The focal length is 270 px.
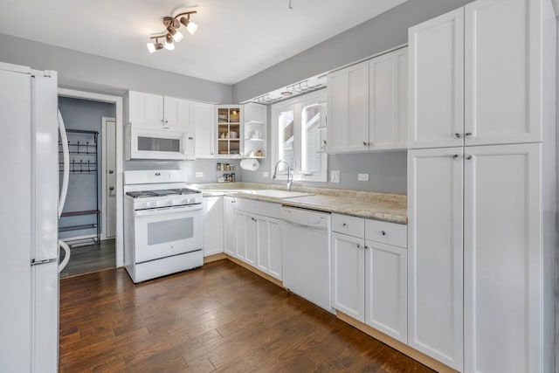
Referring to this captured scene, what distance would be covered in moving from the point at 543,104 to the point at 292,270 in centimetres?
212

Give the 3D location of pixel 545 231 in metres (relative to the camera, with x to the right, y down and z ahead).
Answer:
(1.30, 0.22, 1.34)

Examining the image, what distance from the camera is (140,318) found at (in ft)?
7.61

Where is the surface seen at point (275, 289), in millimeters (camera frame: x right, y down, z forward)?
(-41, 1073, 2850)

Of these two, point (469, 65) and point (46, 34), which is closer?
point (469, 65)

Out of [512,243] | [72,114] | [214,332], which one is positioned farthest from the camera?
[72,114]

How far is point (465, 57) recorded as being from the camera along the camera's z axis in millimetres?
1490

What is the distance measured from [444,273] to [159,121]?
349 centimetres

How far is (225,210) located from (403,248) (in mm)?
2448

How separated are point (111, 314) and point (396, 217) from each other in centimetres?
249

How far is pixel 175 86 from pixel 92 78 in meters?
0.97

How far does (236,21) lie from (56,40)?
6.47 ft

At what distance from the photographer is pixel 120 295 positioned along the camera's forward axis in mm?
2746

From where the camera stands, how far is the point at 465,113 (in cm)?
149

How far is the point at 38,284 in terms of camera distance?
1382 millimetres

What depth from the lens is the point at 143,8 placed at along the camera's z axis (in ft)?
7.43

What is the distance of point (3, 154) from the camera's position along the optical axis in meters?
1.28

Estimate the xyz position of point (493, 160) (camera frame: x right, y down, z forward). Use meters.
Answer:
(1.10, -0.13, 1.40)

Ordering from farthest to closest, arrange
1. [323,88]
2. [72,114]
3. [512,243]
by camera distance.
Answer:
1. [72,114]
2. [323,88]
3. [512,243]

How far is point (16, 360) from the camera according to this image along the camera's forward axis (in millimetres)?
1331

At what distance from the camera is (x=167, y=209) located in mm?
3182

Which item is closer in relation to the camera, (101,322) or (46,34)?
(101,322)

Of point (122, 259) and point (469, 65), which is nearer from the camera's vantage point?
point (469, 65)
